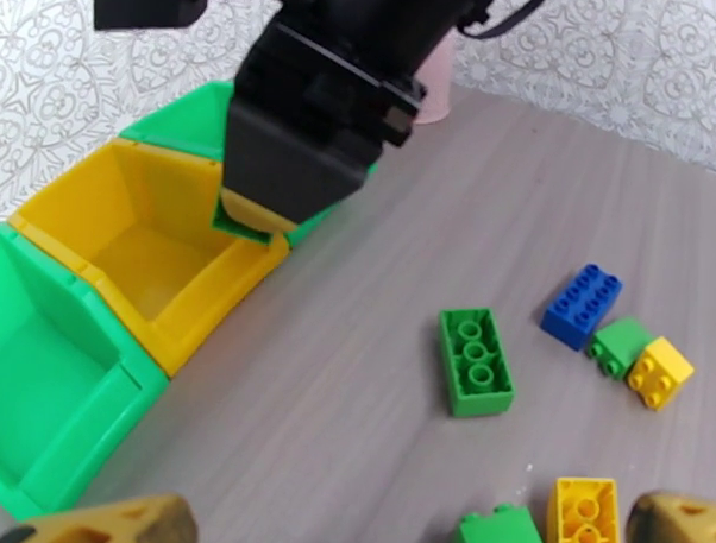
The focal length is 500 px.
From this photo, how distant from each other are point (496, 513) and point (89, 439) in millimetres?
200

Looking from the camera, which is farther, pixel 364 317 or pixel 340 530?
pixel 364 317

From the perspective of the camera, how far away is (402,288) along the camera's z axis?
1.114ft

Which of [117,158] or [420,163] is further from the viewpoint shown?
[420,163]

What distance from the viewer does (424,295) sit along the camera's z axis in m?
0.335

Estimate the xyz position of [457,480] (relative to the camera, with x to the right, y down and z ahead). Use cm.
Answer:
(5.0, 10.8, 23.6)

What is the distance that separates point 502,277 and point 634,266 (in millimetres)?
118

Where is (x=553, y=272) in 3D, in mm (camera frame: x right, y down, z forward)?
(145, 0, 350)

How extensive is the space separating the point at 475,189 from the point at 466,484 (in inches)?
10.62

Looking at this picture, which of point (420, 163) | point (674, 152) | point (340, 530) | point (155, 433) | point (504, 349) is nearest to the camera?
point (340, 530)

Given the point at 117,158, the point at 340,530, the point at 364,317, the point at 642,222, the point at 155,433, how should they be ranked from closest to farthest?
1. the point at 340,530
2. the point at 155,433
3. the point at 364,317
4. the point at 117,158
5. the point at 642,222

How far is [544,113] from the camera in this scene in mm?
558

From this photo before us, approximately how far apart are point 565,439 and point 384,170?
11.37 inches

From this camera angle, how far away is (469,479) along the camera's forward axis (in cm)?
23.6

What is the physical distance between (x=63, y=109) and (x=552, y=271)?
0.534m

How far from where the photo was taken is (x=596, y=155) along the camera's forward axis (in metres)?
0.487

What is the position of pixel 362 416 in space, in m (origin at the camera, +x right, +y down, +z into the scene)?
(0.002, 0.080, 0.267)

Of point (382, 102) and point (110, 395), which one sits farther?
point (110, 395)

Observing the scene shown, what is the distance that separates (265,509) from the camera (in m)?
0.226

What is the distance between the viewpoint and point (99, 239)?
14.48 inches

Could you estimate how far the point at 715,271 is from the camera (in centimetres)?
34.8

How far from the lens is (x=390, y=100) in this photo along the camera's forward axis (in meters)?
0.159

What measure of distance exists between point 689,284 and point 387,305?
0.250 metres
